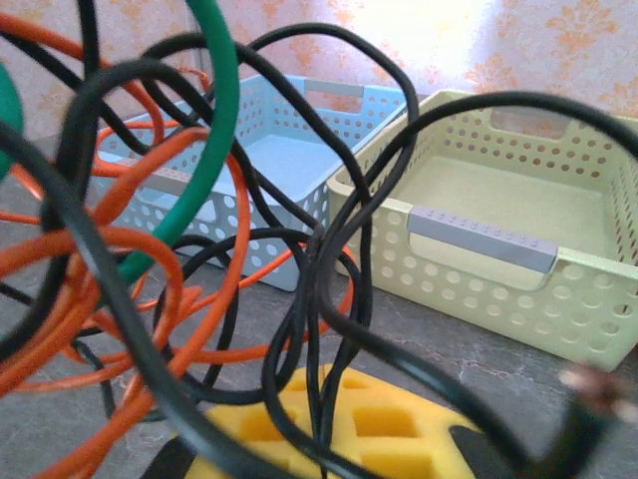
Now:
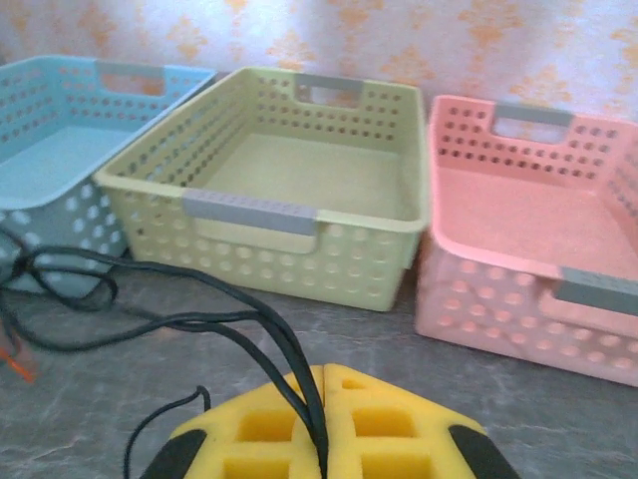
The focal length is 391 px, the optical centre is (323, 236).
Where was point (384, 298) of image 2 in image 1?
[608, 357]
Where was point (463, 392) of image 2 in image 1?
out of view
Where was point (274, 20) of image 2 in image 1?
[479, 44]
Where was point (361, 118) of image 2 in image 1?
[563, 150]
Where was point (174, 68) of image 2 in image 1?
[375, 88]
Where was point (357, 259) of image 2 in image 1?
[589, 308]
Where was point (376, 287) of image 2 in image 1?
[602, 343]
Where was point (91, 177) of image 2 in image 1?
[325, 182]
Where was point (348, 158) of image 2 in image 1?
[541, 191]
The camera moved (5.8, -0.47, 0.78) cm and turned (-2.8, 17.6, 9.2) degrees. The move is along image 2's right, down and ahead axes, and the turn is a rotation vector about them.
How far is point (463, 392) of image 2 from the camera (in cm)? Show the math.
Same point in image 1: out of view, so can't triangulate
Depth by eye: about 22.8 cm
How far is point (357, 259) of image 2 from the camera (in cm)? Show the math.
Same point in image 1: (589, 308)
Lens distortion: small
Corrected for the turn = (589, 308) rotated by (2.8, -17.6, -9.2) degrees = (444, 251)
Disparity in x = 444 - 357 = 87 px
Pixels from centre = 444 - 323 = 121 px
Depth = (focal length * move right - pixels from centre * move ahead) / disparity = (391 * 5.8 - 121 * 0.78) / 87 = (2267.8 - 94.38) / 87 = 2173.42 / 87 = 25.0 cm
